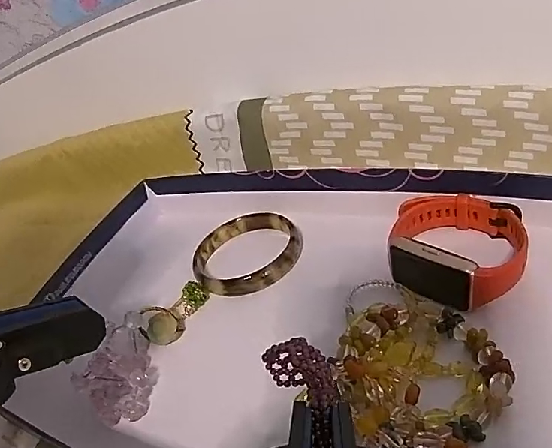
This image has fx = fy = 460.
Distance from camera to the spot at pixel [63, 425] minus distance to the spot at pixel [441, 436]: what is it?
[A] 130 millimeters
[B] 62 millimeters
B
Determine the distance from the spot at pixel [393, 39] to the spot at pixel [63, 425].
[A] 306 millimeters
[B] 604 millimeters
A
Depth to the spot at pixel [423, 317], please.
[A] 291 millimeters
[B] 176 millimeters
B
